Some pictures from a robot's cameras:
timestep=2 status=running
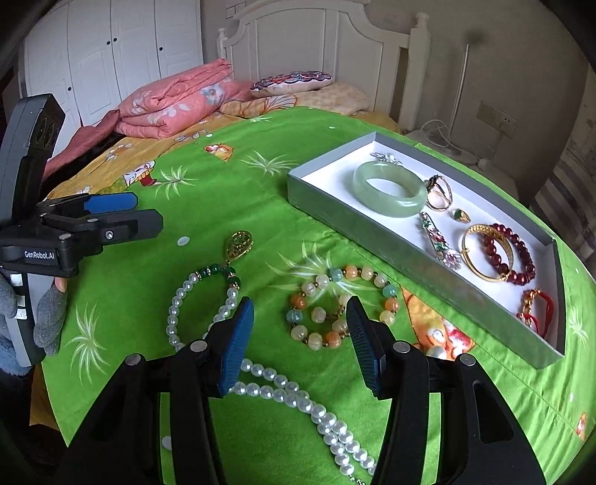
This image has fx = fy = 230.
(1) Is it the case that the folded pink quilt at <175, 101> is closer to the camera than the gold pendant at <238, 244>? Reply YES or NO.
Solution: NO
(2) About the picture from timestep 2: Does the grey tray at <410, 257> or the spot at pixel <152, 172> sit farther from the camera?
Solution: the spot at pixel <152, 172>
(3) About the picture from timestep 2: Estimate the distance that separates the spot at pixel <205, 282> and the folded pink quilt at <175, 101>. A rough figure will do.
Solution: 40 inches
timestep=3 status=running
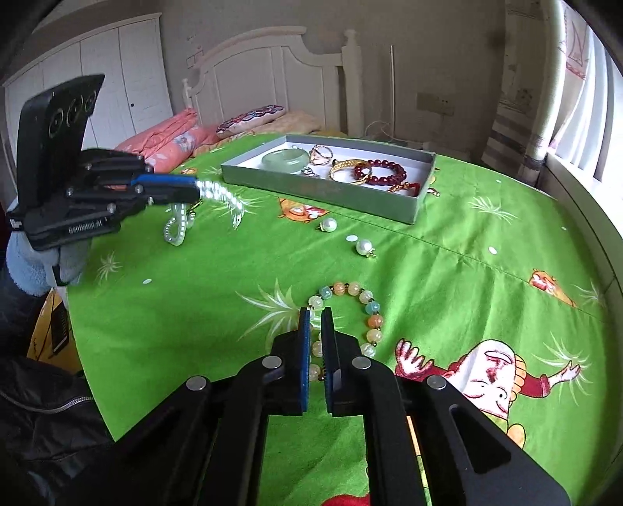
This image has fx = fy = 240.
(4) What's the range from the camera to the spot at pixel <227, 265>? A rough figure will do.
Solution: 8 inches
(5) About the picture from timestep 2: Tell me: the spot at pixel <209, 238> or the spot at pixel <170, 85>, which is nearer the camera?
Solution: the spot at pixel <209, 238>
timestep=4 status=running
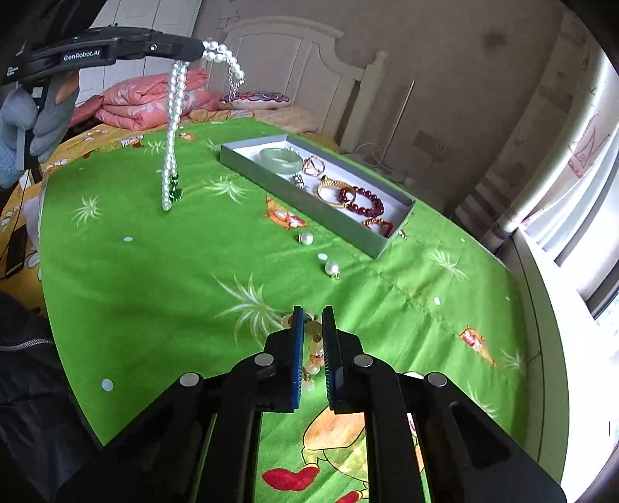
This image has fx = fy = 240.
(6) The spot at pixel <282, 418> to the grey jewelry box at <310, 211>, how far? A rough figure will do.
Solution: 9 inches
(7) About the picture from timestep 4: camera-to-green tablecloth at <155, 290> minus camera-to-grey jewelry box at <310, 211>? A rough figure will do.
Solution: -5 inches
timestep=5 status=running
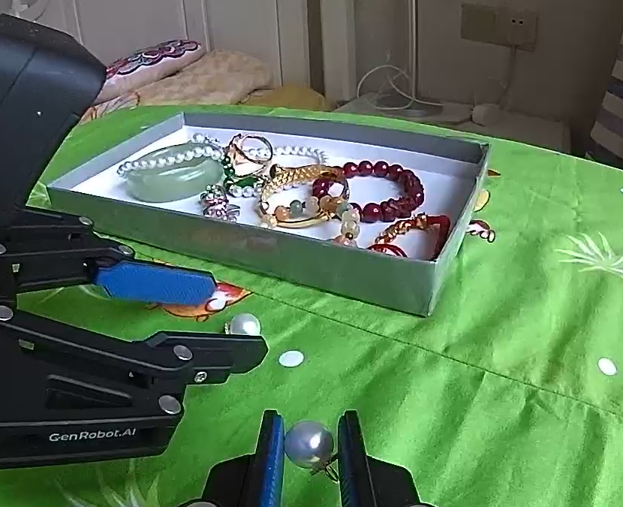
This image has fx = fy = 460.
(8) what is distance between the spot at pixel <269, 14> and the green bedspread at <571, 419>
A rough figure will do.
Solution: 47 inches
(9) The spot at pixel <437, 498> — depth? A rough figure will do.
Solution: 5 inches
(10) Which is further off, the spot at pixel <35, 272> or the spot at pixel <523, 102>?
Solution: the spot at pixel <523, 102>
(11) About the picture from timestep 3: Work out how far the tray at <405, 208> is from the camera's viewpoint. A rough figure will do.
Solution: 9 inches
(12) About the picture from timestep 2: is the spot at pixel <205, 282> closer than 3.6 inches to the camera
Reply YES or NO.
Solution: NO
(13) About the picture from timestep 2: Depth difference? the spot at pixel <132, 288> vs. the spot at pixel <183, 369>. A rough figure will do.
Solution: 3 inches
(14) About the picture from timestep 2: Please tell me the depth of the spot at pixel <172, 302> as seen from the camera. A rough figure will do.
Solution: 5 inches
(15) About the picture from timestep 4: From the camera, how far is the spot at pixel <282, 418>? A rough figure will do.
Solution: 5 inches
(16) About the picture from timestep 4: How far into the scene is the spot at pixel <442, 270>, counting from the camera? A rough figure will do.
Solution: 12 inches
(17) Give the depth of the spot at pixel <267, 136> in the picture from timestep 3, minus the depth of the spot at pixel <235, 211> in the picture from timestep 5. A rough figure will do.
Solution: 11 inches
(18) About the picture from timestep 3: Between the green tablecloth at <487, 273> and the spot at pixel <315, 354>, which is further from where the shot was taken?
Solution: the green tablecloth at <487, 273>
